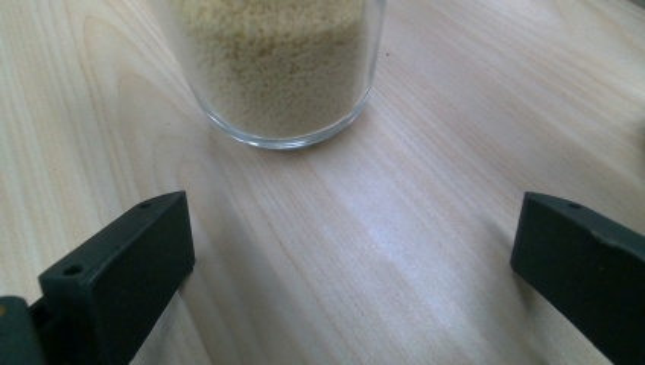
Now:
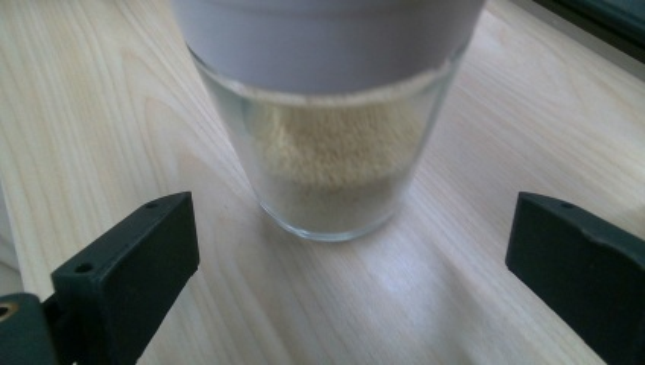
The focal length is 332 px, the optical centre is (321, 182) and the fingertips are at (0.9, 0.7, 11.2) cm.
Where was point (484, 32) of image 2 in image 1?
out of view
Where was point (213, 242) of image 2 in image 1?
[152, 160]
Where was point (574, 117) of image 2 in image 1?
[556, 36]
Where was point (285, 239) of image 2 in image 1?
[232, 154]
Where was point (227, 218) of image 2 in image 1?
[169, 134]
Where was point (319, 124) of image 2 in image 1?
out of view
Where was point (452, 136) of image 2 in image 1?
[424, 53]
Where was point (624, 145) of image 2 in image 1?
[610, 63]
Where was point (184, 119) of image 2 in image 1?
[128, 37]
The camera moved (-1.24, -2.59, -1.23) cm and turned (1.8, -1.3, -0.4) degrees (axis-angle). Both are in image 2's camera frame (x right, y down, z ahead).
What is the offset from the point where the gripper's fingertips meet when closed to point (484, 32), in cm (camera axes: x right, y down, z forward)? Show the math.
In image 1: out of view, so can't triangulate
Depth ≈ 17.4 cm
Right of the camera = (x - centre x) * depth / focal length = (484 - 321) * 17.4 / 332 = 8.5 cm
Down from the camera = (y - centre y) * depth / focal length = (32 - 182) * 17.4 / 332 = -7.9 cm
From the fingertips = (right, down, depth) - fingertips = (8.5, -7.9, 17.4) - (0.9, 0.7, 11.2) = (7.6, -8.6, 6.2) cm
Would closing now pinch that exact spot? no
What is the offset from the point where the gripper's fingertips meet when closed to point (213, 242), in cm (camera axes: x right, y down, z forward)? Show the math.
In image 1: (152, 160)
Lens distortion: small
Corrected for the turn = (152, 160) rotated by (-1.8, 1.3, 0.4) degrees = (162, 170)
Shift in y = 170 - 242 = -72 px
Pixels from centre = 170 - 182 = -12 px
Depth = (focal length * move down - pixels from centre * move ahead) / shift = (332 * (-2.59) - (-12) * (-1.23)) / (-72) = (-859.88 - 14.76) / (-72) = -874.64 / (-72) = 12.1 cm
Right of the camera = (x - centre x) * depth / focal length = (213 - 321) * 12.1 / 332 = -3.9 cm
Down from the camera = (y - centre y) * depth / focal length = (242 - 182) * 12.1 / 332 = 2.2 cm
From the fingertips = (right, down, depth) - fingertips = (-3.9, 2.2, 12.1) - (0.9, 0.7, 11.2) = (-4.8, 1.5, 0.9) cm
Would closing now pinch that exact spot? no
